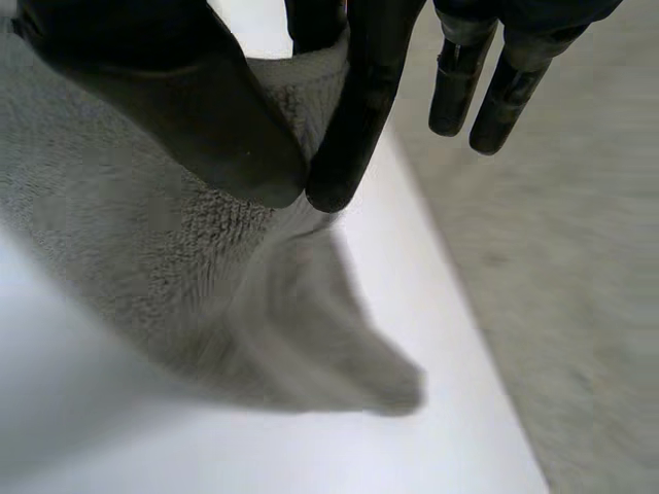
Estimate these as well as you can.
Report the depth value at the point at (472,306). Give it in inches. 26.6 inches
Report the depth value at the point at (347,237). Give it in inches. 20.3 inches
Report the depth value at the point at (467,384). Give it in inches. 22.2 inches
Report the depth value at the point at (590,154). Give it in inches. 22.9 inches
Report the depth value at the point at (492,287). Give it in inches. 25.9 inches
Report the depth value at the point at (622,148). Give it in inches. 22.0 inches
